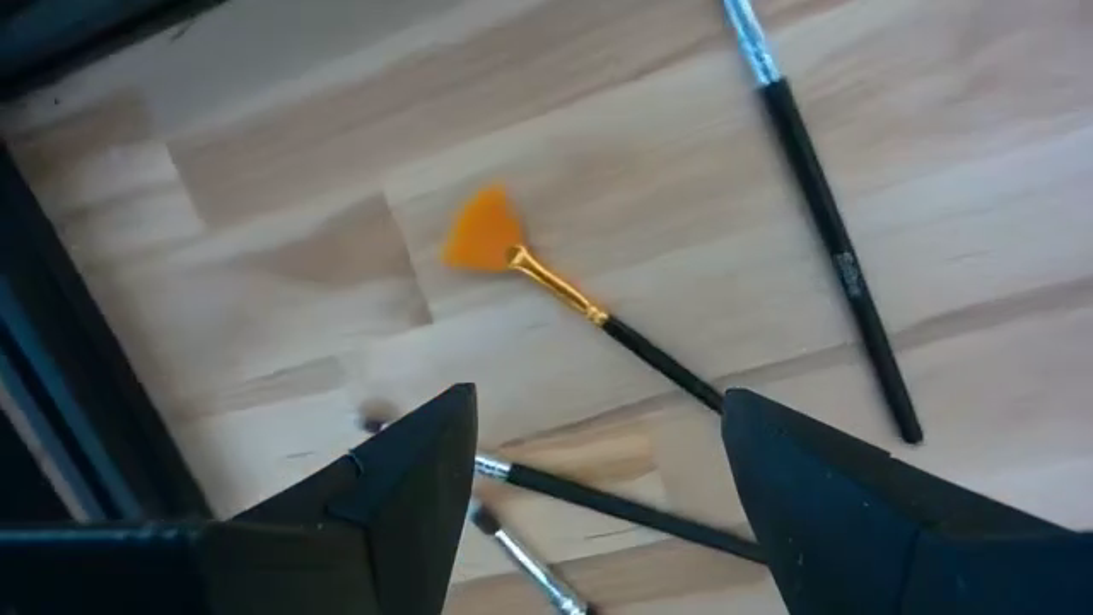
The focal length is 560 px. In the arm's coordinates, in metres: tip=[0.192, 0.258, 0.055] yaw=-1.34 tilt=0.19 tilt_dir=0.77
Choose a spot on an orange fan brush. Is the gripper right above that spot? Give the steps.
Orange fan brush: pixel (596, 315)
Spot straight below the gripper: (603, 353)
Error right in the image ≈ -0.002 m
Error up in the image ≈ 0.011 m
Image right, in the arm's axes = (cos(yaw), sin(yaw)) = (cos(-1.34), sin(-1.34)) = (0.229, -0.973)
Image up, in the arm's axes = (-sin(yaw), cos(yaw)) = (0.973, 0.229)
Move = error right * image right + error up * image up = -0.002 * (0.229, -0.973) + 0.011 * (0.973, 0.229) = (0.010, 0.004) m
New position = tip + move = (0.192, 0.258) + (0.010, 0.004) = (0.202, 0.262) m
Distance to move = sqrt(0.010^2 + 0.004^2) = 0.011 m
Lined up (within 0.02 m)? 0.011 < 0.02, so yes
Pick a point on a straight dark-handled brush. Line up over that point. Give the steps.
Straight dark-handled brush: pixel (827, 222)
Spot straight below the gripper: (603, 353)
Error right in the image ≈ 0.055 m
Error up in the image ≈ 0.035 m
Image right, in the arm's axes = (cos(yaw), sin(yaw)) = (cos(-1.34), sin(-1.34)) = (0.229, -0.973)
Image up, in the arm's axes = (-sin(yaw), cos(yaw)) = (0.973, 0.229)
Move = error right * image right + error up * image up = 0.055 * (0.229, -0.973) + 0.035 * (0.973, 0.229) = (0.047, -0.045) m
New position = tip + move = (0.192, 0.258) + (0.047, -0.045) = (0.239, 0.213) m
Distance to move = sqrt(0.047^2 + (-0.045)^2) = 0.065 m
Lined up already (within 0.02 m)? 0.065 >= 0.02, so no
